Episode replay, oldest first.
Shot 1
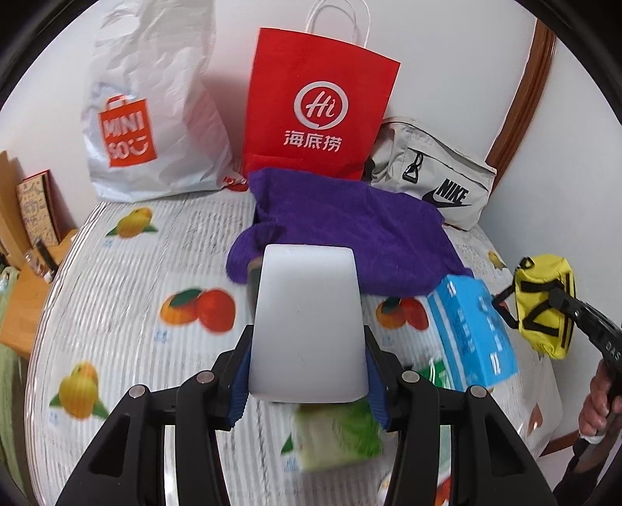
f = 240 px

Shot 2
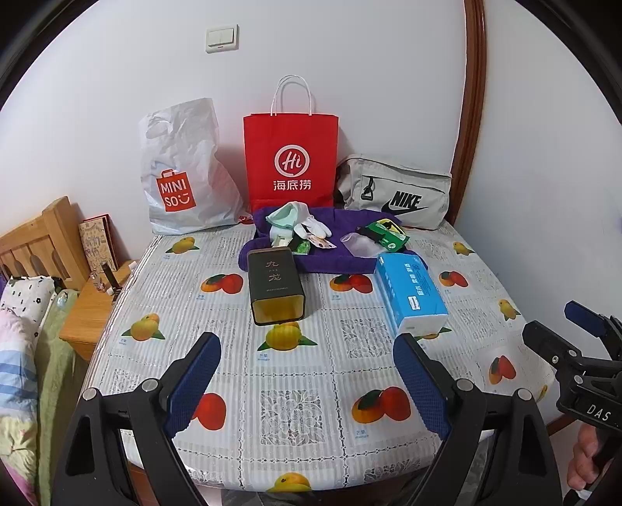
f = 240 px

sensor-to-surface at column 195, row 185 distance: 46 centimeters
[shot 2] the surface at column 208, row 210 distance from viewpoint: 52 centimeters
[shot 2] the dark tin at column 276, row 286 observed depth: 35 centimeters
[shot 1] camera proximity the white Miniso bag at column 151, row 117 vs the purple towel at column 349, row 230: the white Miniso bag
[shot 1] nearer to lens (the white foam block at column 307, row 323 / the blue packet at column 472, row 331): the white foam block
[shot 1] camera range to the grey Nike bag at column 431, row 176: 40 centimeters
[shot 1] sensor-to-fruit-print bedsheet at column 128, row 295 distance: 21 centimeters
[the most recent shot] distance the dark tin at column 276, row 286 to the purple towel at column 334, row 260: 15 centimeters
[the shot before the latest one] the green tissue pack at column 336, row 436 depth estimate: 16 centimeters
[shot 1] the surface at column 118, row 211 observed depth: 28 centimeters
